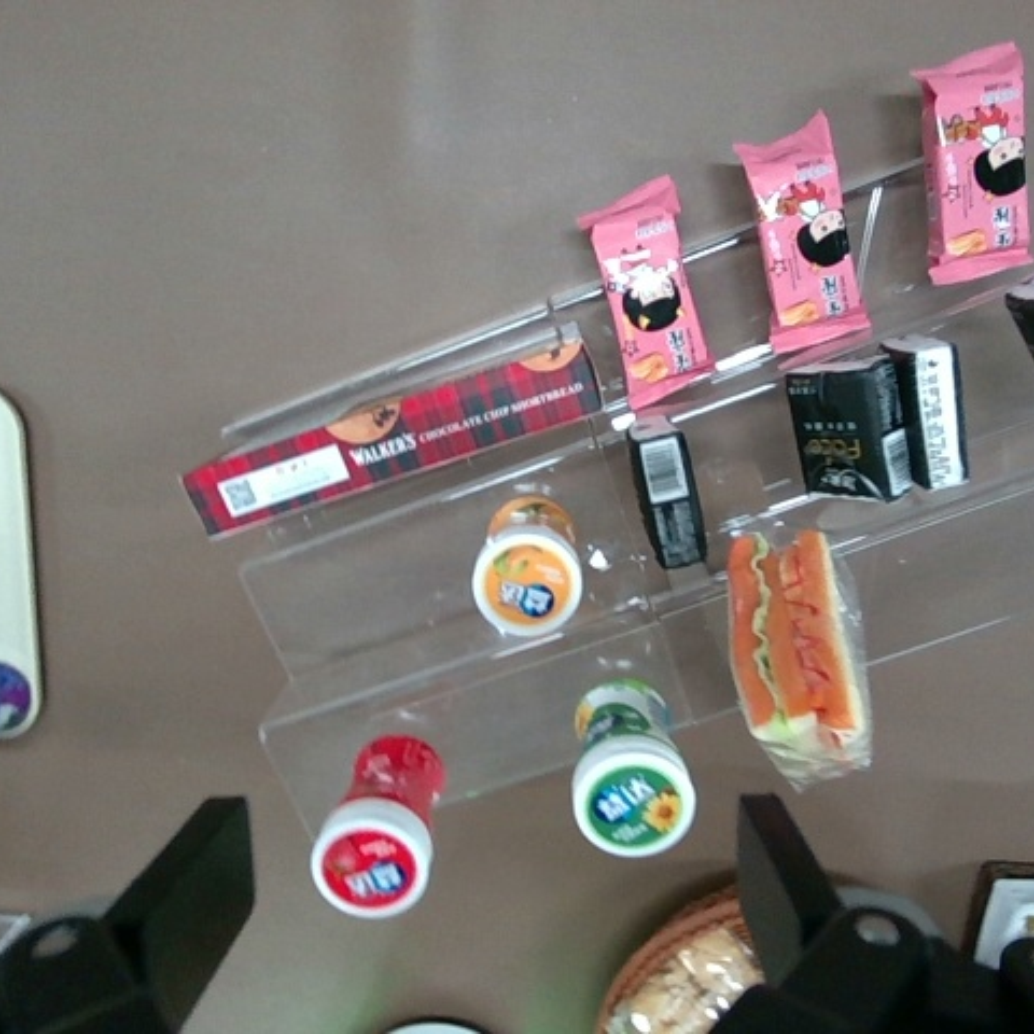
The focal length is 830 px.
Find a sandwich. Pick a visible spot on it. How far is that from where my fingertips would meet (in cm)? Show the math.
Where the fingertips would meet: at (502, 803), depth ≈ 15.5 cm
Sandwich: at (798, 653), depth ≈ 36.1 cm
Forward = object depth − fingertip depth = 36.1 − 15.5 = 20.6 cm
Right of the fingertips ≈ 11.6 cm
Down from the fingertips ≈ 0.6 cm
Total distance = √(forward² + right² + down²) = √(20.6² + 11.6² + 0.6²) = 23.6 cm
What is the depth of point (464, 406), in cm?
45.2
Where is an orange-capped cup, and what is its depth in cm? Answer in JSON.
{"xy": [528, 578], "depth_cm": 41.4}
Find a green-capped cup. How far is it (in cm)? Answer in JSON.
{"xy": [632, 787], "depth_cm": 37.4}
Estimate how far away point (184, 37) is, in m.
0.509
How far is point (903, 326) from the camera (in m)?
0.536
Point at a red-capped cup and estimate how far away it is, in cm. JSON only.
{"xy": [375, 851], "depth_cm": 38.5}
